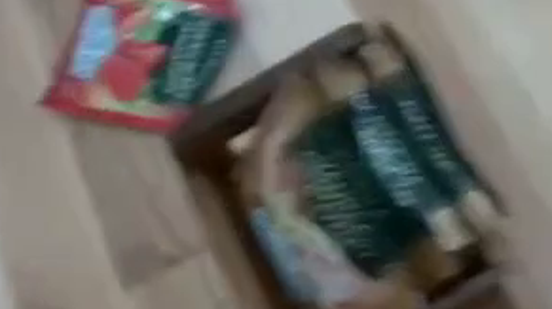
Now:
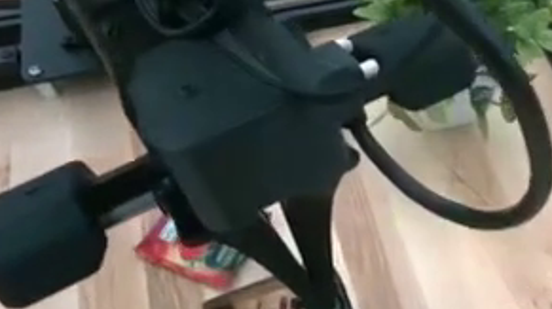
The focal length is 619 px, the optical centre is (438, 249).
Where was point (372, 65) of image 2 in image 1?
out of view
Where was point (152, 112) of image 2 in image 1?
moved
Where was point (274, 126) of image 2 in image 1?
moved
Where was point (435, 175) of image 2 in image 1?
out of view
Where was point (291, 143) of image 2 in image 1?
moved
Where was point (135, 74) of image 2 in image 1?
moved
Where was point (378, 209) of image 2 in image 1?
out of view
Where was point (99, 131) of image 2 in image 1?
out of view
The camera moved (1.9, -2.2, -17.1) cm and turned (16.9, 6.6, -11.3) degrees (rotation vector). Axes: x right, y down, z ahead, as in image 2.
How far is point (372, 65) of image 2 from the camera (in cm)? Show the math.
In image 1: out of view, so can't triangulate
Estimated depth ≈ 22.2 cm
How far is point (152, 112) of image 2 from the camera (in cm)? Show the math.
In image 1: it moved, so can't triangulate
Estimated depth ≈ 16.2 cm
